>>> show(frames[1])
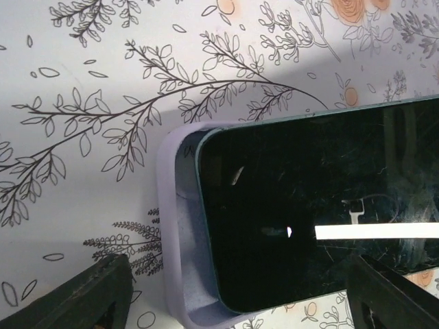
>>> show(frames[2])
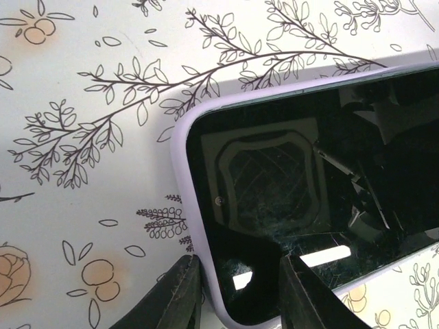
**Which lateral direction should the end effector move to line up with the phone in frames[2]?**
right

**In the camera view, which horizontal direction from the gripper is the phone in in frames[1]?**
right

